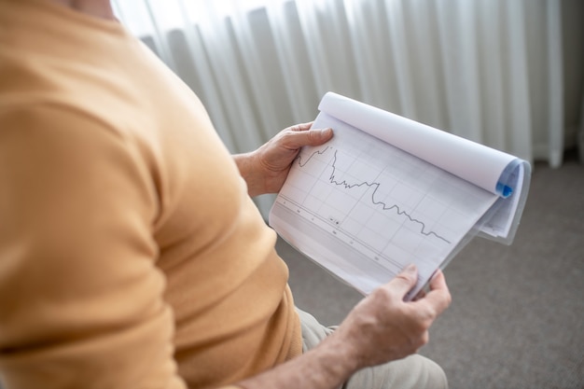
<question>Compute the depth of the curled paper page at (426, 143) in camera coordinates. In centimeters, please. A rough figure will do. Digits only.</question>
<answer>63</answer>
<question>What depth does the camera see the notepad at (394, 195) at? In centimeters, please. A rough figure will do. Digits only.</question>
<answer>62</answer>
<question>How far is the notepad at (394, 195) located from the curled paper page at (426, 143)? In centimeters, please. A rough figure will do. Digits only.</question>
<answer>7</answer>
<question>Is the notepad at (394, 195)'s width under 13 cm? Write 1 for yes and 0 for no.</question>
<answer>0</answer>
